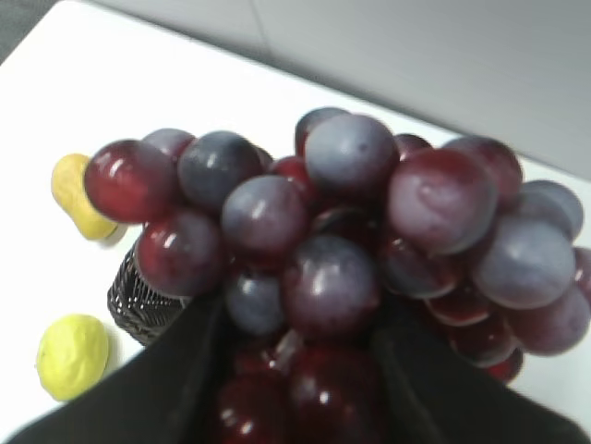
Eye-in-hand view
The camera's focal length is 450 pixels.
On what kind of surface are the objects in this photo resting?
A plain white surface
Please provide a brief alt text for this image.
Gripper holding dark red-purple grapes
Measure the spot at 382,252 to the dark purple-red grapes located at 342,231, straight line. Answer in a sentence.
It comes to 1.0cm.
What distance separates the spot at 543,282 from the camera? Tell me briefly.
Close to 9.0cm.
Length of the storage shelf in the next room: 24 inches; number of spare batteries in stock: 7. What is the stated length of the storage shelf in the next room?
The storage shelf in the next room is 24 inches long.
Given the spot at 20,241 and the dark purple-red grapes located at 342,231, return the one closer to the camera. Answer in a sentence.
I'd say the dark purple-red grapes located at 342,231.
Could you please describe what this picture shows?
A bunch of dark red and purple grapes is held close to the camera by a dark gripper, with two yellowish objects and a dark, ridged object on the white surface behind it.
